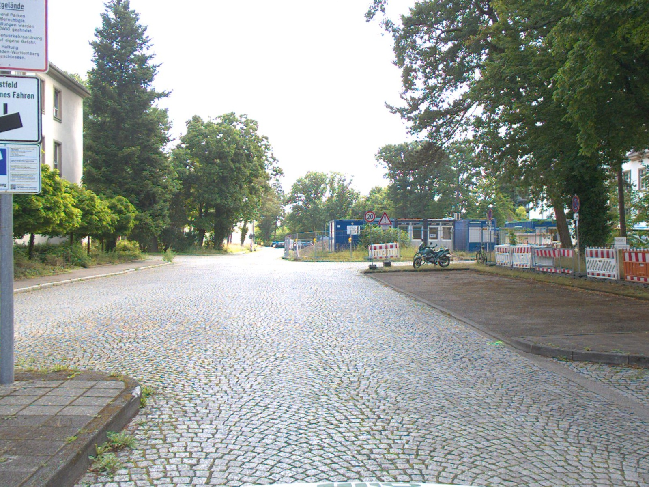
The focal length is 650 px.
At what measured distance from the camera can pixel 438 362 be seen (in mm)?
8785

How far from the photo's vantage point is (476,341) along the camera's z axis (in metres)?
10.8

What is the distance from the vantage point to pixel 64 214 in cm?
2978

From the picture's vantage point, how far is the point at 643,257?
19438mm

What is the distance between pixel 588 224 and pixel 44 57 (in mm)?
27983

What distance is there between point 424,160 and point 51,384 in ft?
112

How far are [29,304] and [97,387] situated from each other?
12378 mm

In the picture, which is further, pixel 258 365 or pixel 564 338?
pixel 564 338

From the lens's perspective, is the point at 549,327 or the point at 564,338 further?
the point at 549,327

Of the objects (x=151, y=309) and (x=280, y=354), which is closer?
(x=280, y=354)

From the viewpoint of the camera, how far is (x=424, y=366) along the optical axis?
8.42 m

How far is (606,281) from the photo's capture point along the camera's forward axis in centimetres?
2154

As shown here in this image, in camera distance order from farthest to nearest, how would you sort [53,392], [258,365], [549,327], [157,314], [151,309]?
1. [151,309]
2. [157,314]
3. [549,327]
4. [258,365]
5. [53,392]

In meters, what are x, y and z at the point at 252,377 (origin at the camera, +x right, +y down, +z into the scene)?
(-0.80, 1.42, 7.35)

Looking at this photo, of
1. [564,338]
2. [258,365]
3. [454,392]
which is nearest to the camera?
[454,392]

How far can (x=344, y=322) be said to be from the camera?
12.7 metres

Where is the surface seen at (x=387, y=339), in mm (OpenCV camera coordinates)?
(1037, 1510, 10753)

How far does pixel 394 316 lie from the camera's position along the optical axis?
14.2 metres

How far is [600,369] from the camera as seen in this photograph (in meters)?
8.55

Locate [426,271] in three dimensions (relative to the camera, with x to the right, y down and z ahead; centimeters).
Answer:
(516, 136, 3310)

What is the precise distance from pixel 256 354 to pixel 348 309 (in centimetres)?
685

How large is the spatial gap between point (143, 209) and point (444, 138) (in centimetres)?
2190

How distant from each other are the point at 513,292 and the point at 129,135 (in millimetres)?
33871
